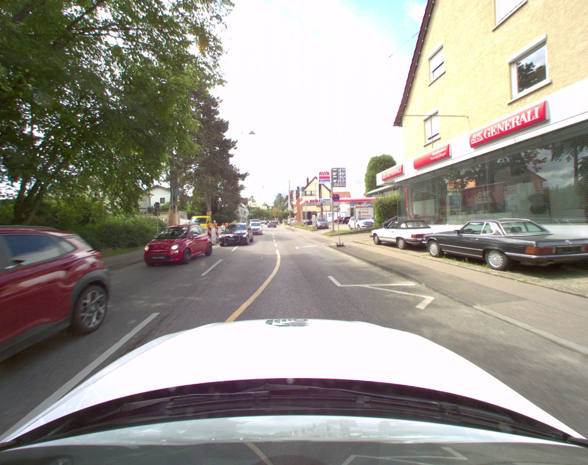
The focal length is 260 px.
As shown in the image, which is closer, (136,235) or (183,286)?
(183,286)

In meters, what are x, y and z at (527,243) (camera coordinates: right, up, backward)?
(5.39, -0.23, -6.29)

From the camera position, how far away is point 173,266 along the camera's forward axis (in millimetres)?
9076

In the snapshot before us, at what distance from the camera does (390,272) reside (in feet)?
25.5

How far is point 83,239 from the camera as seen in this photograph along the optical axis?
3806 mm

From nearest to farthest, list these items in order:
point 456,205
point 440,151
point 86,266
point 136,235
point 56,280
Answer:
point 56,280
point 86,266
point 440,151
point 456,205
point 136,235

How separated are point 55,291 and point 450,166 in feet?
43.0

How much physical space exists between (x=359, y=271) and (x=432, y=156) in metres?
6.07

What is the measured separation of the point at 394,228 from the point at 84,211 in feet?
56.2

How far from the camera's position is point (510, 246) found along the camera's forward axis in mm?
6587

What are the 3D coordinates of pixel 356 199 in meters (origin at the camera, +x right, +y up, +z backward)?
(10.75, 5.83, -45.61)

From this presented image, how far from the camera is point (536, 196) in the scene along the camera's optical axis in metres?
7.91

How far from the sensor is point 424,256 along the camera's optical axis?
31.3 feet

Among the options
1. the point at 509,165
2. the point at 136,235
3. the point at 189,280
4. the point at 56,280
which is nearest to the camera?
the point at 56,280

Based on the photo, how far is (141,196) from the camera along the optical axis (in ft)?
49.5

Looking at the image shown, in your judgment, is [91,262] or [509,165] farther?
[509,165]

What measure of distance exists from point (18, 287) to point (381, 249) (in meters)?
11.8

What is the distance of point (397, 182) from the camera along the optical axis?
51.6 ft

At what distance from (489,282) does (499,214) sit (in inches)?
176

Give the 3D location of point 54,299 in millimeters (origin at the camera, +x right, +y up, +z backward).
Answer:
(-2877, -791, -3037)

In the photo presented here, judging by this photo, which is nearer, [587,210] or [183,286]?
[183,286]

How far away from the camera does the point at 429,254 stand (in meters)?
9.84

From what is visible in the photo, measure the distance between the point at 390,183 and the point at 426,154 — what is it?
5.19 metres
